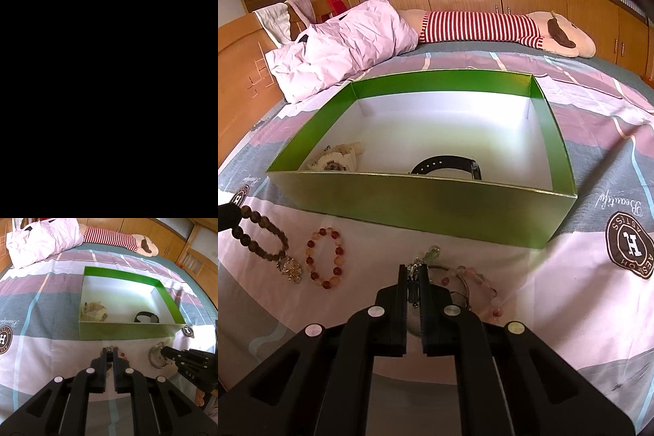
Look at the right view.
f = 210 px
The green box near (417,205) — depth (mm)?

149

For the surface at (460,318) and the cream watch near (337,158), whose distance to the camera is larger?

cream watch near (337,158)

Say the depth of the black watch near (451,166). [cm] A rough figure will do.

21

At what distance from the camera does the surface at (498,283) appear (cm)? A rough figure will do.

15

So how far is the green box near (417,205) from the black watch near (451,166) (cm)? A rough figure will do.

8

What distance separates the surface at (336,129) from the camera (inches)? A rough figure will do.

10

